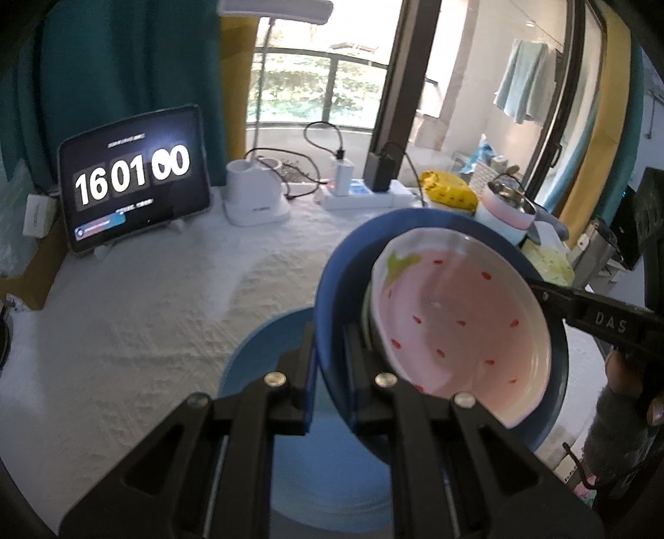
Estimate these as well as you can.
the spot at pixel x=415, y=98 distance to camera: 0.486 m
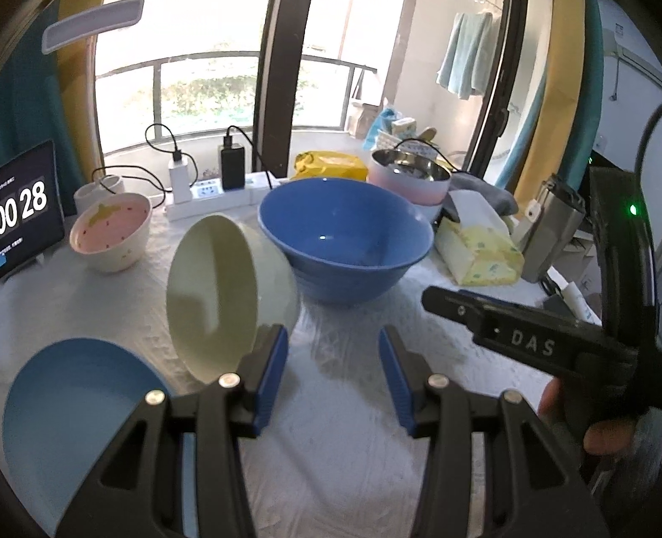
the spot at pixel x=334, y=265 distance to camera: 0.178 m
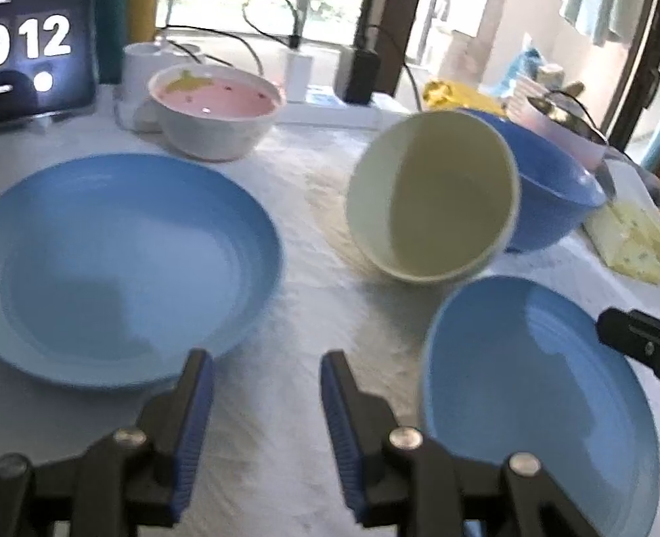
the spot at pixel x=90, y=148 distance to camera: 0.306 m
